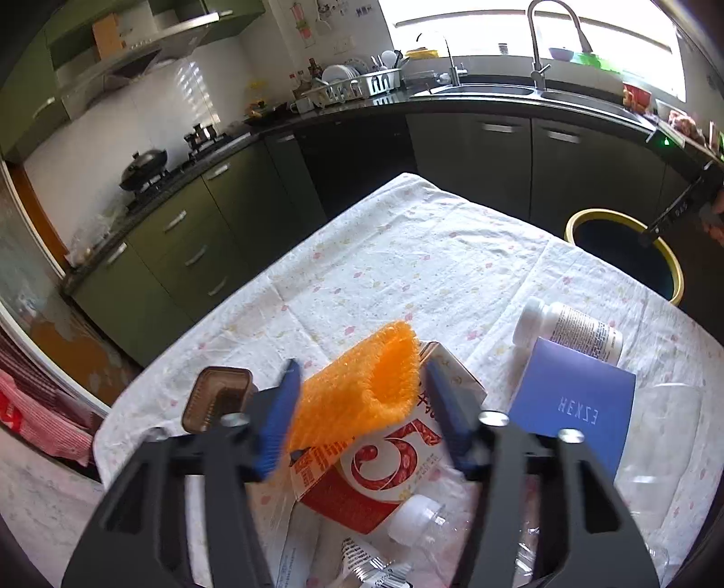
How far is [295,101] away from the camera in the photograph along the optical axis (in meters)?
1.225

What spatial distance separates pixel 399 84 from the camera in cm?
105.8

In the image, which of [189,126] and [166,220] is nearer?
[166,220]

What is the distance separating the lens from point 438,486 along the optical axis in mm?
146

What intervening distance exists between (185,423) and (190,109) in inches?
74.95

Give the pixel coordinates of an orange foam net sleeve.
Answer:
[357,403]

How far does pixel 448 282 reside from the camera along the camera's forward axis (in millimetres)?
264

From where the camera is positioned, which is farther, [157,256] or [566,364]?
[157,256]

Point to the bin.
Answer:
[628,253]

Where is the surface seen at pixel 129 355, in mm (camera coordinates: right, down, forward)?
(-1163, 290, 1033)

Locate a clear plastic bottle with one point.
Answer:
(426, 520)

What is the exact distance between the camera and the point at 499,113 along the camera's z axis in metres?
0.552

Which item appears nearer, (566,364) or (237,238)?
(566,364)

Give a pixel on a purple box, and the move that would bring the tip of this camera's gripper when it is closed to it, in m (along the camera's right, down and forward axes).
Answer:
[575, 409], offset (0.116, 0.025, -0.024)

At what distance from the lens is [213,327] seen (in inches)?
10.87

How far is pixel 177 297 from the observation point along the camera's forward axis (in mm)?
1178

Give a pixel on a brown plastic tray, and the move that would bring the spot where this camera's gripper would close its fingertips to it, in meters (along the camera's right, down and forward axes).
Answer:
(216, 399), offset (-0.127, 0.056, 0.086)

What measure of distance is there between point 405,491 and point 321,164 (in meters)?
1.260

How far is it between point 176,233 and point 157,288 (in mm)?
281

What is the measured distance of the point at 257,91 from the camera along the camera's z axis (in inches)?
58.32

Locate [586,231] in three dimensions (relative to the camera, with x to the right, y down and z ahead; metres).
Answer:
(0.391, -0.114, 0.349)

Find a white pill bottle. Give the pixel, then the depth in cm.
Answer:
[573,328], 14.6 cm

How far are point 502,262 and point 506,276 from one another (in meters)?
0.022
